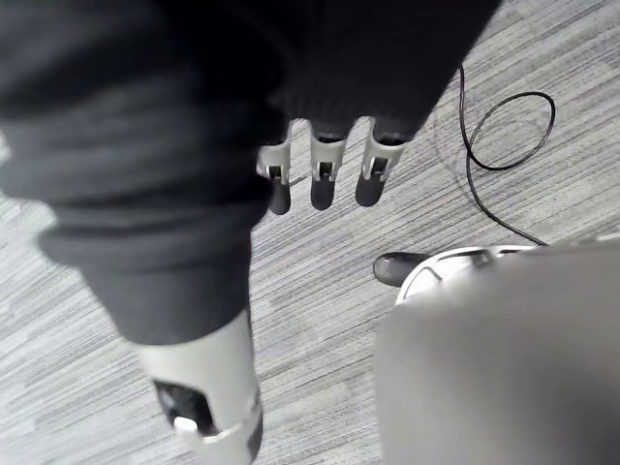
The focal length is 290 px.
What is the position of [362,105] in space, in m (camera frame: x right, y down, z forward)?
(0.017, -0.039, 0.083)

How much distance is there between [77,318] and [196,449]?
905mm

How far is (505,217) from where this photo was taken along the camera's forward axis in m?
0.496

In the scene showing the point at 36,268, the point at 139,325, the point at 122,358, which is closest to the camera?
the point at 139,325

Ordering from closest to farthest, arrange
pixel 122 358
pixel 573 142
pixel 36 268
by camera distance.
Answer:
pixel 573 142 < pixel 122 358 < pixel 36 268

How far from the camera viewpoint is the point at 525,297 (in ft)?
0.470

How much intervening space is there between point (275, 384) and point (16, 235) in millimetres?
951

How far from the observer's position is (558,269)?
0.472ft

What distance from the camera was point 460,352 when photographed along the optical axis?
0.147m

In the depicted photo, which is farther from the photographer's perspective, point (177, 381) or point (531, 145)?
point (531, 145)

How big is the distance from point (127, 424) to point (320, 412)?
47.4cm

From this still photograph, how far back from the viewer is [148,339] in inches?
2.48

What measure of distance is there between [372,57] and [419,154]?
1.765 ft

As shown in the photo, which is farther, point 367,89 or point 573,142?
point 573,142

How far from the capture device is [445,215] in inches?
20.65

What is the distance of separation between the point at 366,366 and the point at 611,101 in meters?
0.602

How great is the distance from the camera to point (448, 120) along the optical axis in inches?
21.34

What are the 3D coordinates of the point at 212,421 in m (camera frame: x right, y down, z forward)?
(-0.023, 0.046, 0.076)

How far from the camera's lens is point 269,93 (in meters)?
0.064

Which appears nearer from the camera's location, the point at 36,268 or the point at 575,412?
the point at 575,412

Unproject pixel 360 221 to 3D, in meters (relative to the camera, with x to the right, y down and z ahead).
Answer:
(0.114, -0.042, 0.570)

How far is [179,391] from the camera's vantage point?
69 millimetres

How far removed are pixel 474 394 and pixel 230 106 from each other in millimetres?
140
